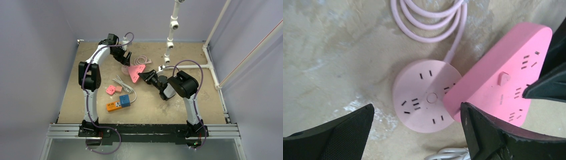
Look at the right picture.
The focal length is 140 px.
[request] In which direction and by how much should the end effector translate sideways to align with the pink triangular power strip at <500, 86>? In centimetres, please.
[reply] 8.9 centimetres to the right
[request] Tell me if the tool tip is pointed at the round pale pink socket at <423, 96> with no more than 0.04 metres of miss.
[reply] yes
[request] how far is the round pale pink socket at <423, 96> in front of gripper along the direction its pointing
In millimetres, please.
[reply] 27 millimetres
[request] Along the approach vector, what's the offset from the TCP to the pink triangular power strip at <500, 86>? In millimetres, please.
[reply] 18 millimetres
